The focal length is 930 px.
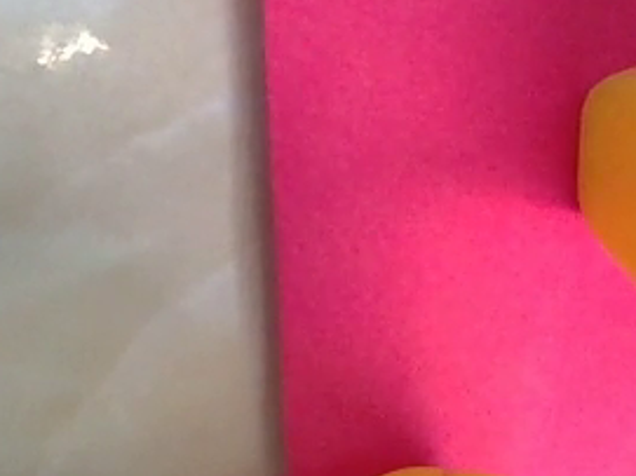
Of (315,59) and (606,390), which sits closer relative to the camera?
(315,59)

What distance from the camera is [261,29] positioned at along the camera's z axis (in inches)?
3.36

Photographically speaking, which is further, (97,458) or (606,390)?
(606,390)

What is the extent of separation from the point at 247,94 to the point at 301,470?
1.46 inches

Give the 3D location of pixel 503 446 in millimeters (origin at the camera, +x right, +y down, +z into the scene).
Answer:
(21, 24, 106)

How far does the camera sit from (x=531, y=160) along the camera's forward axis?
0.102 meters

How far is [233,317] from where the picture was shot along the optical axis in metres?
0.088

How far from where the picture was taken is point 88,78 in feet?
0.256

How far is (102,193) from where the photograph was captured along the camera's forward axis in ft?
0.263

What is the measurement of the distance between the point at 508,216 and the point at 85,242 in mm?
46

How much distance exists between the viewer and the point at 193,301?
0.282ft

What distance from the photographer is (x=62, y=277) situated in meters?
0.080

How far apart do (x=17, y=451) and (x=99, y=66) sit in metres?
0.032

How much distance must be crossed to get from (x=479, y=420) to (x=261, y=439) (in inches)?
1.02

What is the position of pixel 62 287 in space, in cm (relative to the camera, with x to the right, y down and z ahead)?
(-2.1, 0.4, 8.0)

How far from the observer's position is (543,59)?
101 millimetres

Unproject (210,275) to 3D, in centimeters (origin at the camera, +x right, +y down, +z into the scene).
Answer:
(-1.0, 0.3, 8.6)

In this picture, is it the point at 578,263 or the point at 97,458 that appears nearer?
the point at 97,458

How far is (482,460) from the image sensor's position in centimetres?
10.4

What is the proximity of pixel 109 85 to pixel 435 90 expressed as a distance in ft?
0.108
